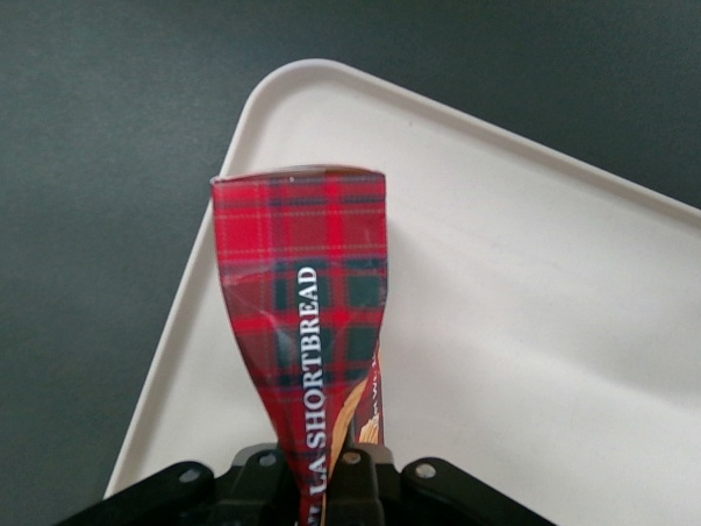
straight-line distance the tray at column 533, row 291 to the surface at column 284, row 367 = 154 mm.
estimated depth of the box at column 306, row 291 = 102 mm.
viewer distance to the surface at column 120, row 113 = 206 mm.
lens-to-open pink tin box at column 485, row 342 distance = Can't see any open pink tin box.
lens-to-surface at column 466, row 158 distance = 213 mm.
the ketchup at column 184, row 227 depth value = No ketchup visible.
